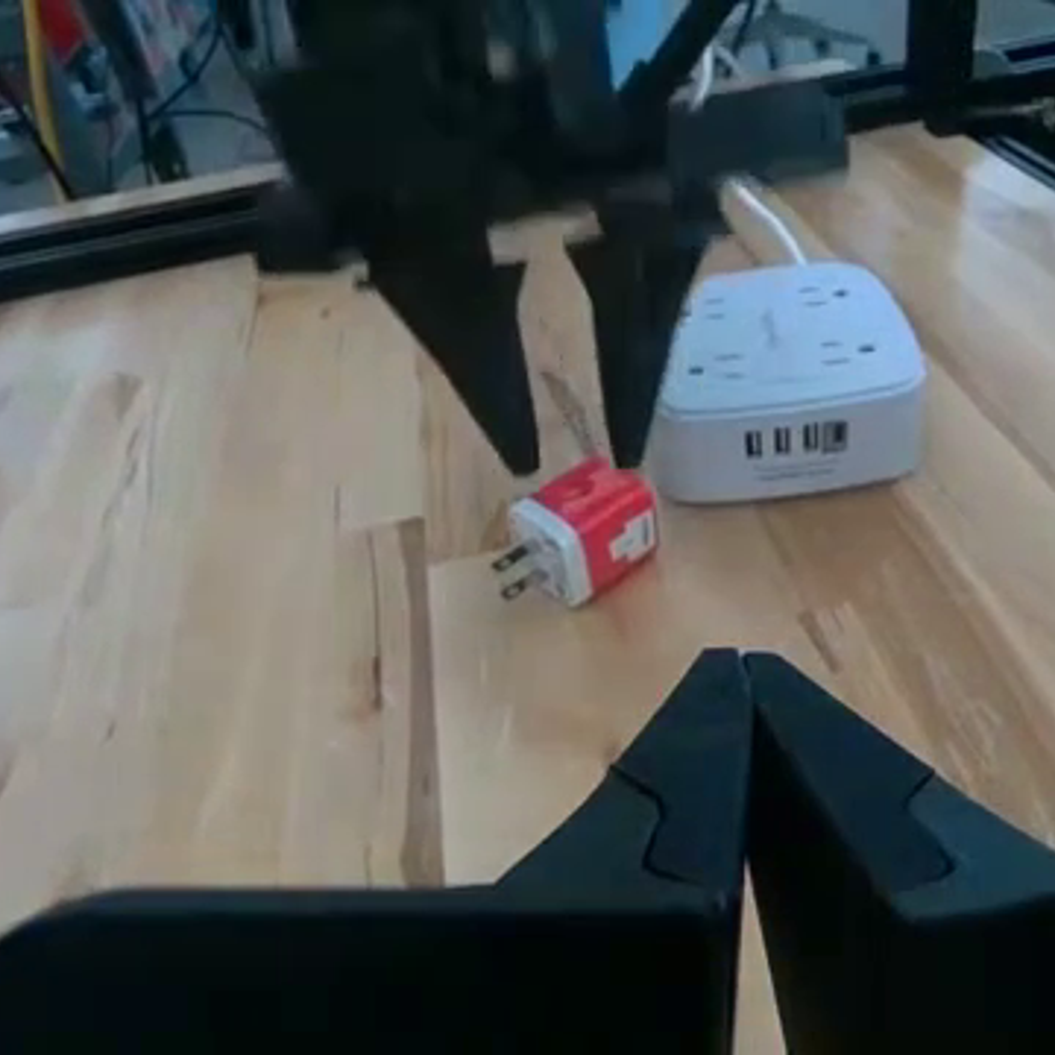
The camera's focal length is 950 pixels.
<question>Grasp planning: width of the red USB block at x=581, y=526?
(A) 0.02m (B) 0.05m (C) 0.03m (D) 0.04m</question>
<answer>B</answer>
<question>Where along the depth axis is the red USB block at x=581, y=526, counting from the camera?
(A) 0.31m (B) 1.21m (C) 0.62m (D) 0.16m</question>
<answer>A</answer>
